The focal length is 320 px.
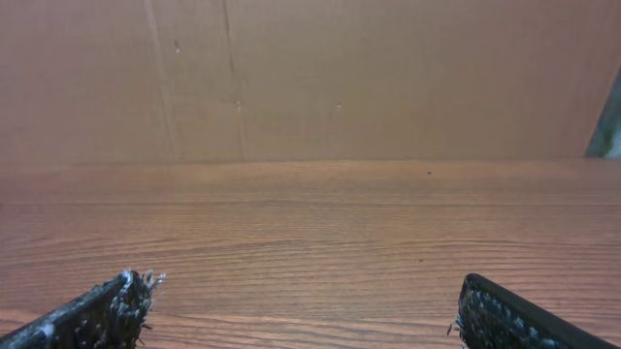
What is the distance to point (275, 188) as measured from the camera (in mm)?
541

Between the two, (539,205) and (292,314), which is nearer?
(292,314)

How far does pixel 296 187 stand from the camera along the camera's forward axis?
54.2 centimetres

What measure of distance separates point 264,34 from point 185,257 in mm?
393

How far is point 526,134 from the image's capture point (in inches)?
23.50

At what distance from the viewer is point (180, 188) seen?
55.5 centimetres

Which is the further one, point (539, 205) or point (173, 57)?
point (173, 57)

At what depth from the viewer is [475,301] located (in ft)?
0.286

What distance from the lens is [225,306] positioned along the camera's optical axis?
0.317 metres

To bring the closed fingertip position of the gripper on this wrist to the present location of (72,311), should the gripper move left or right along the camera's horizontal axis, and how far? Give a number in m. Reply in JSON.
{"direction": "left", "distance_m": 0.049}

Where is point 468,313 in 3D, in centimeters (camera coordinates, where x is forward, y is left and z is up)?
(9.1, -4.7, -4.1)

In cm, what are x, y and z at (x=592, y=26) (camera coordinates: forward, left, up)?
(51.3, -46.8, 24.1)

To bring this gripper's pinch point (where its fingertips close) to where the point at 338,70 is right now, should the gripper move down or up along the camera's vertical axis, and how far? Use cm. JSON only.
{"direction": "up", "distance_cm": 22.1}

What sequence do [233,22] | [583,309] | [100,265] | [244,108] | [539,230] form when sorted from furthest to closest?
[244,108] → [233,22] → [539,230] → [100,265] → [583,309]

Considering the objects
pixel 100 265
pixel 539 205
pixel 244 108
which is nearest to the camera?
pixel 100 265

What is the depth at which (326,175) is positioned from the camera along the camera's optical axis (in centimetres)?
57.7

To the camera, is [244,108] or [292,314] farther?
[244,108]

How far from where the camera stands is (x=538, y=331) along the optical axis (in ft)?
0.214

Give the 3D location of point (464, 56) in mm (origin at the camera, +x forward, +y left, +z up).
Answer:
(546, -274, 204)

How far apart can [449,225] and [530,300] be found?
132 millimetres

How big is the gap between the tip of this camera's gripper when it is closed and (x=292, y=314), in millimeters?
235

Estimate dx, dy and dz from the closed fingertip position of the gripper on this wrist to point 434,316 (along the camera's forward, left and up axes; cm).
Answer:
(20.2, -12.0, -10.1)

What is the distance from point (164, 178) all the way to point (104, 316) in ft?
1.846

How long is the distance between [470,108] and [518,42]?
0.128 m

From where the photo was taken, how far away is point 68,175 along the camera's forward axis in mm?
622

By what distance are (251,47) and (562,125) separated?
59.5 cm

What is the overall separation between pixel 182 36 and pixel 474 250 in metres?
0.575
